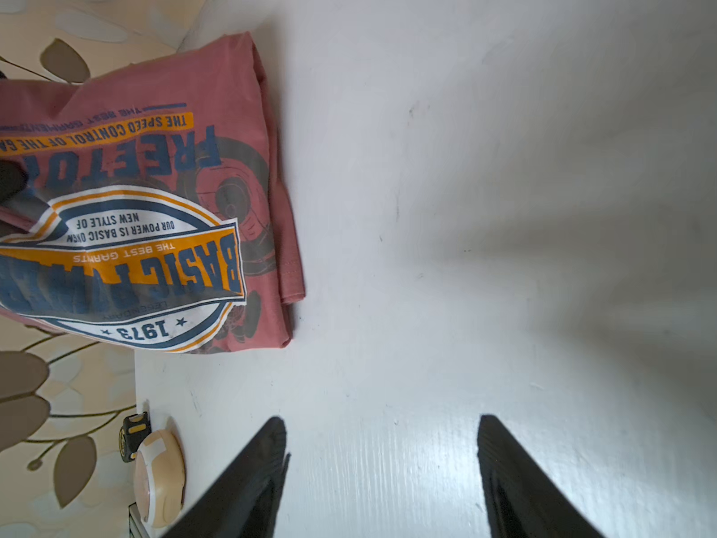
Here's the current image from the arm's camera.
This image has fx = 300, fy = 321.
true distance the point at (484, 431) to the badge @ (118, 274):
28 centimetres
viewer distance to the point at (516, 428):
12 centimetres
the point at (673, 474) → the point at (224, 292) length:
26 centimetres
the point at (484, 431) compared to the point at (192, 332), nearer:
The point at (484, 431)
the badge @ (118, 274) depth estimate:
25 centimetres
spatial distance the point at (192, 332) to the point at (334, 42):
23 centimetres
